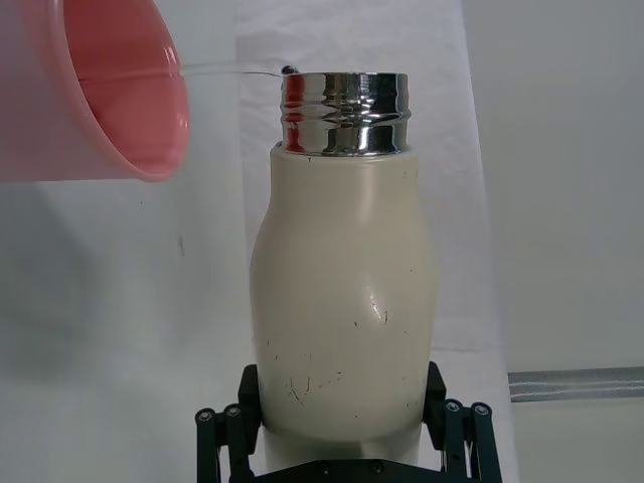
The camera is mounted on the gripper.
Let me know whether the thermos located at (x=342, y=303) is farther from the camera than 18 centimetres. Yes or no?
No.

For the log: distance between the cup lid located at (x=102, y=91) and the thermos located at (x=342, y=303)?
12.7 centimetres.

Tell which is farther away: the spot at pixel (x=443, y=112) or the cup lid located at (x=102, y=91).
The spot at pixel (x=443, y=112).

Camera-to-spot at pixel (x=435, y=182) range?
50.7 centimetres.

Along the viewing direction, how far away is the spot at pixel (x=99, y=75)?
15.2 centimetres.

